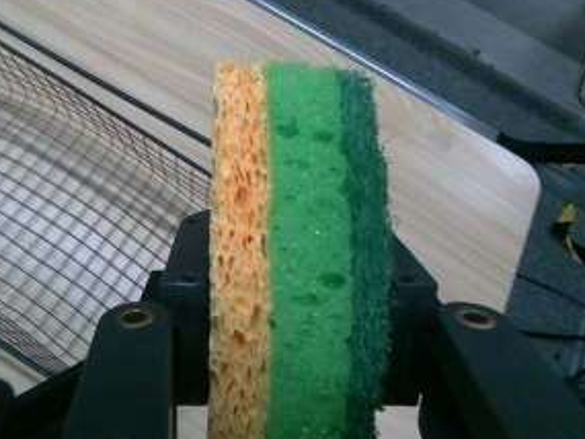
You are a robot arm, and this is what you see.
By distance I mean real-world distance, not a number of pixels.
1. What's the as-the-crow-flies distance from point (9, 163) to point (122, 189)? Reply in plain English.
As the crow flies, point (9, 163) to point (122, 189) is 8.7 centimeters.
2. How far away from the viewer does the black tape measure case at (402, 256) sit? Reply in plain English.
I don't see a black tape measure case.
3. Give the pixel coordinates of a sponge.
(300, 257)
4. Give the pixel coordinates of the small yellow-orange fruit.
I can't tell, because I don't see any small yellow-orange fruit.
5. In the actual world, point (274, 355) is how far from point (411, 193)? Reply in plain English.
distance from point (274, 355) to point (411, 193) is roughly 35.2 centimeters
